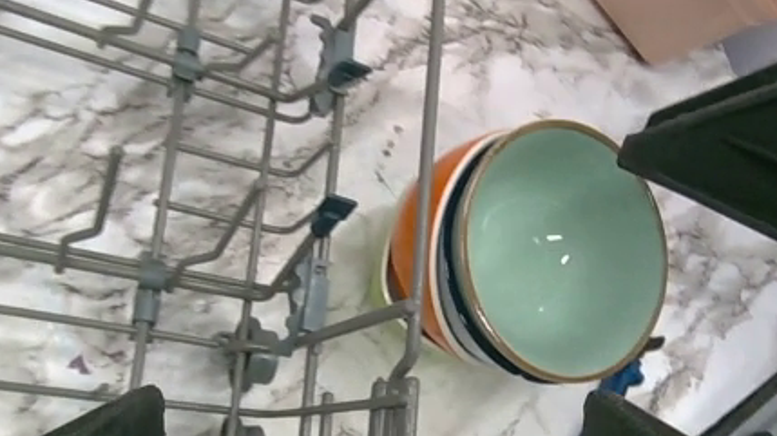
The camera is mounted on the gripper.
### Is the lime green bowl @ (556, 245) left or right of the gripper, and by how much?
3.5 inches right

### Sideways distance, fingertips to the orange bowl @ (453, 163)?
1.1 inches right

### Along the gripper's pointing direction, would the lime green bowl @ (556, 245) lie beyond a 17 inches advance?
No

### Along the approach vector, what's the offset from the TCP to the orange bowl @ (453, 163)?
Approx. 7.0 inches

